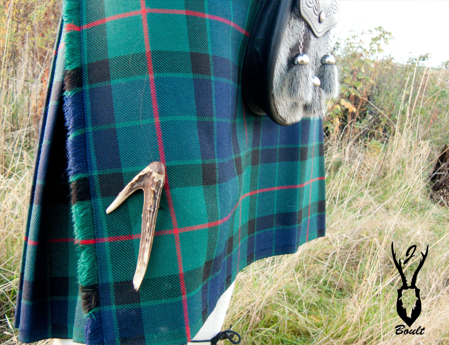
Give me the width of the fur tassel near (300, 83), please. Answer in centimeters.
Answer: 2.8 cm
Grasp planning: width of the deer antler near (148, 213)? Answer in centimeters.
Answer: 4.7 cm
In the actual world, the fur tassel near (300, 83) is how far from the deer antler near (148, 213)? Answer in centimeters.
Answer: 24.7 cm
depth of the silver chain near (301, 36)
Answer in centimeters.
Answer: 50.5 cm
